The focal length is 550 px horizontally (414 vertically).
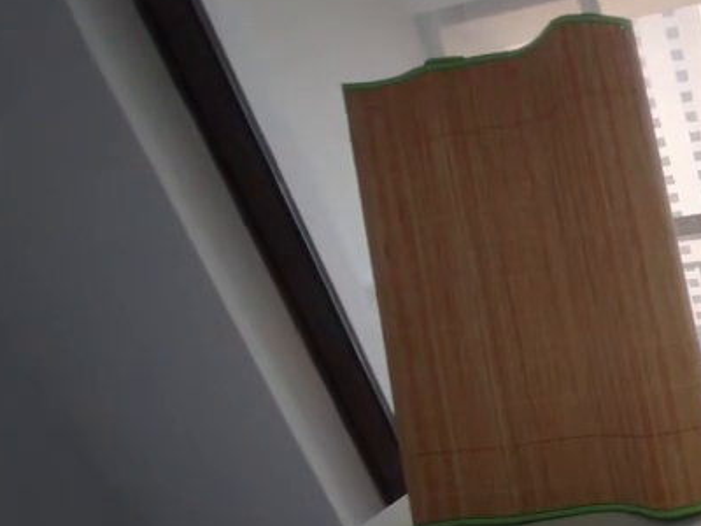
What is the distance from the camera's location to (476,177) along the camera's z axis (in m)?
0.813

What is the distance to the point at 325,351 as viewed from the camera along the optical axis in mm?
1276

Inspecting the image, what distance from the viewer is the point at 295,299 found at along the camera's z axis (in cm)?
127.7

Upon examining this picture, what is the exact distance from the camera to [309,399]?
1.271 m

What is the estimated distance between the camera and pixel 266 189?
1.252 metres

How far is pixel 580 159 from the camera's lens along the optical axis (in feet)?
2.308

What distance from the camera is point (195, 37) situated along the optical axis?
47.50 inches

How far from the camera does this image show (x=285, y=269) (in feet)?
4.180
